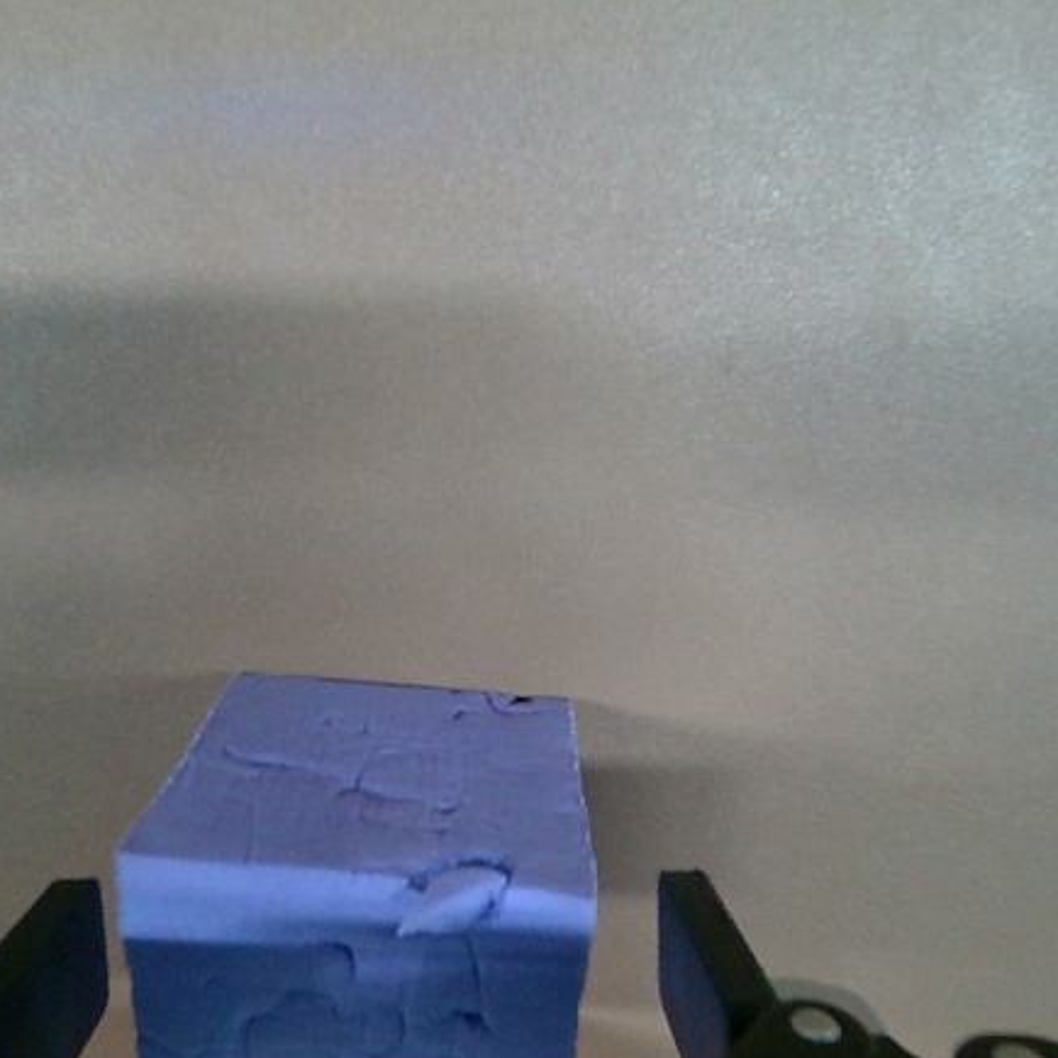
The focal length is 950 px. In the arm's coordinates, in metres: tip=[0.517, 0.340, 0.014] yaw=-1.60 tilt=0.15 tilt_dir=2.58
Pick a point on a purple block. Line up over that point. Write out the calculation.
Purple block: at (357, 873)
Spot straight below the gripper: (384, 885)
Offset right in the picture ≈ 0.002 m
Offset up in the picture ≈ 0.029 m
Picture right, in the arm's axes = (cos(yaw), sin(yaw)) = (cos(-1.60), sin(-1.60)) = (-0.029, -1.000)
Picture up, in the arm's axes = (-sin(yaw), cos(yaw)) = (1.000, -0.029)
Move = offset right * picture right + offset up * picture up = 0.002 * (-0.029, -1.000) + 0.029 * (1.000, -0.029) = (0.029, -0.003) m
Target = tip + move = (0.517, 0.340) + (0.029, -0.003) = (0.546, 0.337) m
Length of the move = sqrt(0.029^2 + (-0.003)^2) = 0.029 m
Lined up already (within 0.02 m)? 0.029 >= 0.02, so no
